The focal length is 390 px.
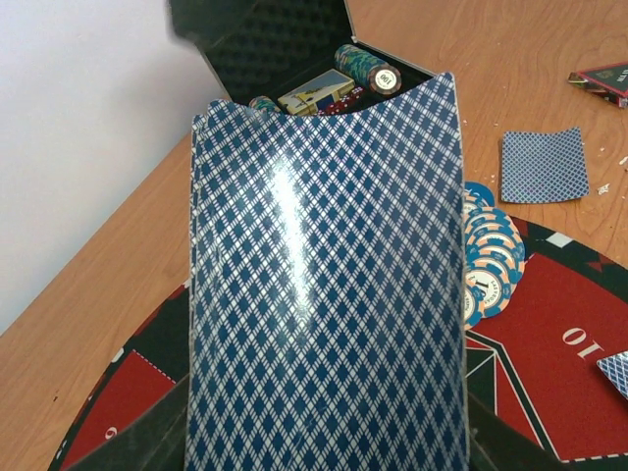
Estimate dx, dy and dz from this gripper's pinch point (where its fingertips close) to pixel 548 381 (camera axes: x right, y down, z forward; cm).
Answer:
(13.9, 5.1, 13.0)

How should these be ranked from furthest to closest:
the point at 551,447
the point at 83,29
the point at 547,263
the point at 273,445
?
the point at 83,29 → the point at 547,263 → the point at 551,447 → the point at 273,445

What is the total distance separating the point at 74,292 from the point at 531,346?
0.49 meters

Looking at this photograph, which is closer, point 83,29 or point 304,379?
point 304,379

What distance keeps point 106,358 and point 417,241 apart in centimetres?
40.0

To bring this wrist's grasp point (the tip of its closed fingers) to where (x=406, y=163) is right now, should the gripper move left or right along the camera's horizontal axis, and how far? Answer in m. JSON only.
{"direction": "right", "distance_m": 0.018}

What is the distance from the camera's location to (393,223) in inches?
2.88

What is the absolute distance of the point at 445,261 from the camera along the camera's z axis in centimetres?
6.9

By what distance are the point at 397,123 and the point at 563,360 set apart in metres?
0.22

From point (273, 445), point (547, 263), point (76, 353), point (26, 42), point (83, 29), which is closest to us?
point (273, 445)

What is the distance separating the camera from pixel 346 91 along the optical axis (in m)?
0.49

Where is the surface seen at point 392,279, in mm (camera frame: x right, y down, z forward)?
(15, 8, 70)

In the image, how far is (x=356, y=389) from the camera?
0.214 feet

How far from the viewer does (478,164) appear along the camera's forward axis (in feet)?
1.17

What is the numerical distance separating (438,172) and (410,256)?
0.059ft

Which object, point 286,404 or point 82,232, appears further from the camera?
point 82,232

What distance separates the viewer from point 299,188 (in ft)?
0.25

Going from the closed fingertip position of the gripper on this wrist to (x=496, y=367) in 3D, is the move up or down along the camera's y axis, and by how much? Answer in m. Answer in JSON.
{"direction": "down", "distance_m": 0.048}

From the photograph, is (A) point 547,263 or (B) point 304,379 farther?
(A) point 547,263

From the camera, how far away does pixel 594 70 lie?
0.37 m

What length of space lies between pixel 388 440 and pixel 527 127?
1.265ft

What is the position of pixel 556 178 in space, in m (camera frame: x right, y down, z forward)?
(0.202, -0.048, 0.312)

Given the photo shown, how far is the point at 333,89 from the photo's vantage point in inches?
19.40

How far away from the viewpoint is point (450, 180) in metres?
0.07

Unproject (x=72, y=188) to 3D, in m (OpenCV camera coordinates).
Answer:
(-0.334, -0.067, 0.532)

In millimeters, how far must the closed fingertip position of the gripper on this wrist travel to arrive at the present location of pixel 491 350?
196

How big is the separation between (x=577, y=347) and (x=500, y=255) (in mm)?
73
